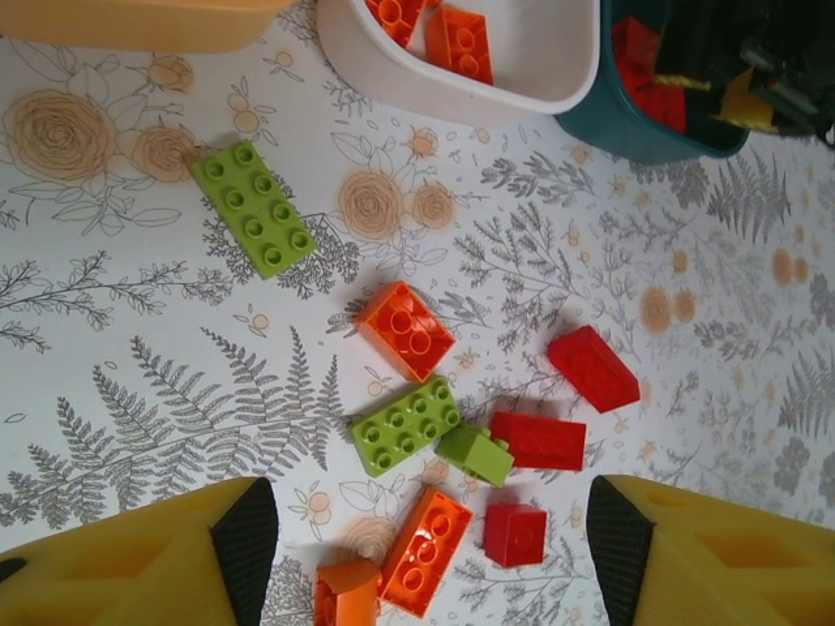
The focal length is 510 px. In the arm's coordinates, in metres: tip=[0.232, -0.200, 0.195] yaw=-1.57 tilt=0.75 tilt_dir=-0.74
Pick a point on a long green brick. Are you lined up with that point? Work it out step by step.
Long green brick: at (265, 224)
Going straight down, the gripper lands at: (234, 411)
Gap right in the picture ~ 0.012 m
Gap up in the picture ~ 0.092 m
Picture right, in the arm's axes = (cos(yaw), sin(yaw)) = (cos(-1.57), sin(-1.57)) = (0.001, -1.000)
Picture up, in the arm's axes = (-sin(yaw), cos(yaw)) = (1.000, 0.001)
Move = gap right * picture right + gap up * picture up = 0.012 * (0.001, -1.000) + 0.092 * (1.000, 0.001) = (0.092, -0.012) m
Target = tip + move = (0.232, -0.200) + (0.092, -0.012) = (0.324, -0.212) m
Length of the move = sqrt(0.092**2 + (-0.012)**2) = 0.093 m
Lined up (within 0.02 m)? 0.093 >= 0.02, so no
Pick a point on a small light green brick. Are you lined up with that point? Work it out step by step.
Small light green brick: at (401, 429)
Going straight down, the gripper lands at: (234, 411)
Gap right in the picture ~ 0.088 m
Gap up in the picture ~ -0.015 m
Picture right, in the arm's axes = (cos(yaw), sin(yaw)) = (cos(-1.57), sin(-1.57)) = (0.001, -1.000)
Picture up, in the arm's axes = (-sin(yaw), cos(yaw)) = (1.000, 0.001)
Move = gap right * picture right + gap up * picture up = 0.088 * (0.001, -1.000) + (-0.015) * (1.000, 0.001) = (-0.015, -0.088) m
Target = tip + move = (0.232, -0.200) + (-0.015, -0.088) = (0.217, -0.288) m
Length of the move = sqrt((-0.015)**2 + (-0.088)**2) = 0.089 m
Lined up (within 0.02 m)? 0.089 >= 0.02, so no
